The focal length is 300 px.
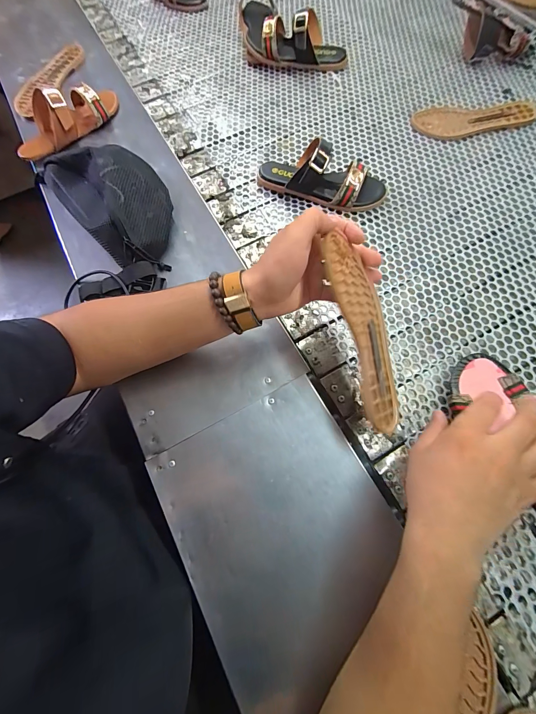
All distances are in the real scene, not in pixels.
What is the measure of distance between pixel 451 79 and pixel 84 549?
104.2cm

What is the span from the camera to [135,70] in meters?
0.70

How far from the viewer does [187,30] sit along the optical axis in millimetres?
748

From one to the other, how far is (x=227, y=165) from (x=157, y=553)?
0.65 metres

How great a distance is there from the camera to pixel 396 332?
456mm

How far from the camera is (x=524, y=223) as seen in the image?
1.675 feet

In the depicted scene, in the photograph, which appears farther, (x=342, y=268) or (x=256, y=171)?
(x=256, y=171)

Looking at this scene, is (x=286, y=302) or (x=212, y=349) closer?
(x=286, y=302)

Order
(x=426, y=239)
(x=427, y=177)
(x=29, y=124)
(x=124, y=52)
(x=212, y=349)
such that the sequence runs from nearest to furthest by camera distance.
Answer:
(x=212, y=349) → (x=426, y=239) → (x=427, y=177) → (x=29, y=124) → (x=124, y=52)

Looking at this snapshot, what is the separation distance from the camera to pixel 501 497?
262mm

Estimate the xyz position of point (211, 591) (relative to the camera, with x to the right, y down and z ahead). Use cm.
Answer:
(-6.4, 26.2, 33.5)

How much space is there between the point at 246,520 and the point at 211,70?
36.20 inches

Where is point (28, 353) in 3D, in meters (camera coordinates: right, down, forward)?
(-0.238, -0.004, 0.299)

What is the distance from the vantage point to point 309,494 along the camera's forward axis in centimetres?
36.6

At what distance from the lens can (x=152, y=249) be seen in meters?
0.47

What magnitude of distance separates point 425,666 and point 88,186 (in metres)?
0.72

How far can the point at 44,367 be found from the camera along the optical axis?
1.021 ft

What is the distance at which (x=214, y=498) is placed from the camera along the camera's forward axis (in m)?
0.37

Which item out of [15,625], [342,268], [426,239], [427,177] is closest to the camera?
[15,625]

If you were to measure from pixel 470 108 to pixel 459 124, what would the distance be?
0.06 meters

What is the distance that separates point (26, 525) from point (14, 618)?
2.57 inches

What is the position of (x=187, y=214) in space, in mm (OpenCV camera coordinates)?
(-137, -241, 510)

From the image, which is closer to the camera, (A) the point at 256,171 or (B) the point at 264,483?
(B) the point at 264,483
